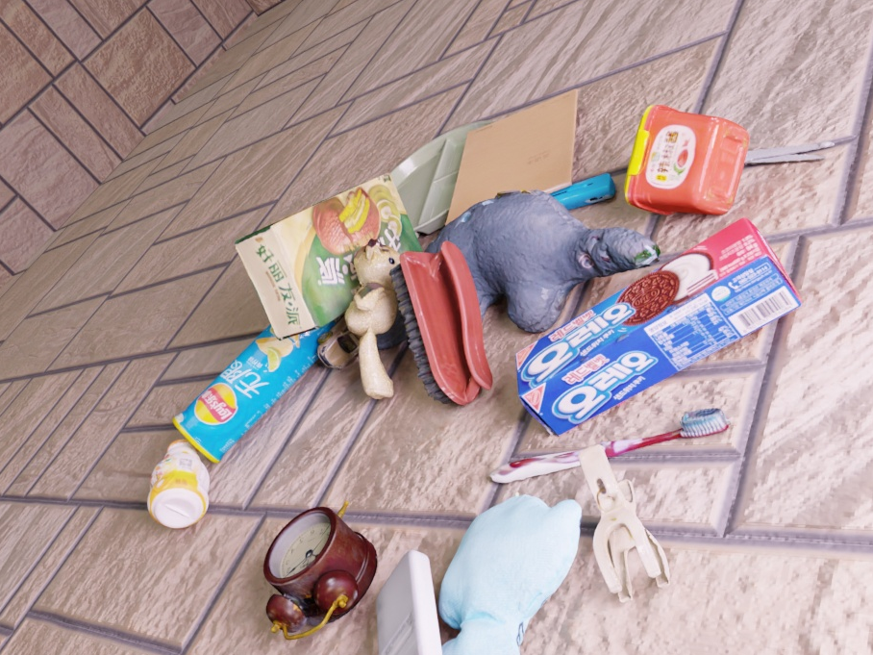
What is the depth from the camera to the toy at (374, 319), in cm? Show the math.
Opposite edges: (373, 239), (367, 395)
Actual span across the line of sight ≈ 15.6 cm
Apparent span = √((373 − 367)² + (395 − 239)²) = 156 px
Focal length ≈ 880 px
Distance from the camera = focal length × actual span ÷ apparent span = 880 × 15.6 ÷ 156 = 88.0 cm
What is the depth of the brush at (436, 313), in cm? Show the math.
Opposite edges: (424, 251), (464, 405)
Actual span across the line of sight ≈ 14.4 cm
Apparent span = √((464 − 424)² + (405 − 251)²) = 159 px
Distance from the camera = focal length × actual span ÷ apparent span = 880 × 14.4 ÷ 159 = 79.7 cm
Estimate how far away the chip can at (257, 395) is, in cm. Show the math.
Opposite edges: (199, 453), (331, 322)
Actual span across the line of sight ≈ 21.1 cm
Apparent span = √((331 − 199)² + (453 − 322)²) = 186 px
Distance from the camera = focal length × actual span ÷ apparent span = 880 × 21.1 ÷ 186 = 99.8 cm
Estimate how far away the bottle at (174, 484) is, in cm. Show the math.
Opposite edges: (177, 440), (177, 529)
Actual span across the line of sight ≈ 9.6 cm
Apparent span = 529 − 440 = 89 px
Distance from the camera = focal length × actual span ÷ apparent span = 880 × 9.6 ÷ 89 = 94.9 cm
